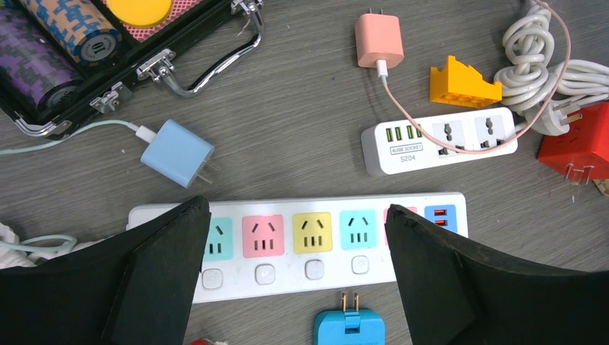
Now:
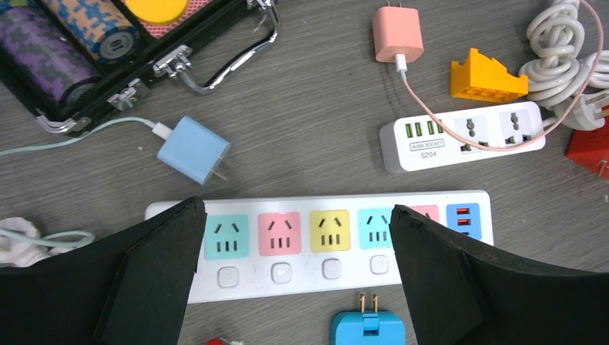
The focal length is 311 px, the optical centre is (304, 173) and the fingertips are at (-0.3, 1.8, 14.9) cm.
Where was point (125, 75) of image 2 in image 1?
[107, 78]
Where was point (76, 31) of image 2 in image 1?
[56, 33]
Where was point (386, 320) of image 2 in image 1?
[366, 318]
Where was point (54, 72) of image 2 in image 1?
[34, 75]
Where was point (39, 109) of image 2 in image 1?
[17, 112]
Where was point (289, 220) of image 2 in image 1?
[272, 222]
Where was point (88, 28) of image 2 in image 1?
[69, 30]
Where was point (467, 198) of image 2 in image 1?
[444, 200]
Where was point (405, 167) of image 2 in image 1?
[385, 170]
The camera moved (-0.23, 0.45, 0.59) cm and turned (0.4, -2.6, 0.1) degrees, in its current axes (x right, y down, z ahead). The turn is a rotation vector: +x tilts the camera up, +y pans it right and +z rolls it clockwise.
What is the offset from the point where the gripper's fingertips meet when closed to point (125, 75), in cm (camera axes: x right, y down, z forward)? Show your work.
In image 1: (107, 78)
Lens distortion: small
Corrected for the turn = (107, 78) rotated by (-0.4, 2.6, -0.1) degrees = (126, 83)
Disparity in y = 83 - 75 = 8 px, too small to triangulate
Depth by eye ≈ 23.3 cm
Right of the camera ≈ -13.6 cm
Down from the camera ≈ -7.4 cm
From the fingertips = (right, down, depth) - fingertips = (-13.6, -7.4, 23.3) - (-0.3, 1.8, 14.9) = (-13.3, -9.2, 8.4) cm
Would closing now pinch that exact spot? no
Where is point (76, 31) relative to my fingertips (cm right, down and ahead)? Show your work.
In image 1: (56, 33)
Lens distortion: small
Corrected for the turn = (56, 33) rotated by (-0.4, 2.6, -0.1) degrees = (79, 41)
Disparity in y = 41 - 31 = 10 px
Pixels from centre = 41 - 173 = -132 px
Depth = (focal length · move down - pixels from centre · move ahead) / disparity = (311 · 0.45 - (-132) · 0.59) / 10 = (139.95 - (-77.88)) / 10 = 217.83 / 10 = 21.8 cm
Right of the camera ≈ -16.2 cm
Down from the camera ≈ -10.1 cm
From the fingertips = (right, down, depth) - fingertips = (-16.2, -10.1, 21.8) - (-0.3, 1.8, 14.9) = (-15.9, -11.9, 6.9) cm
Would closing now pinch that exact spot? no
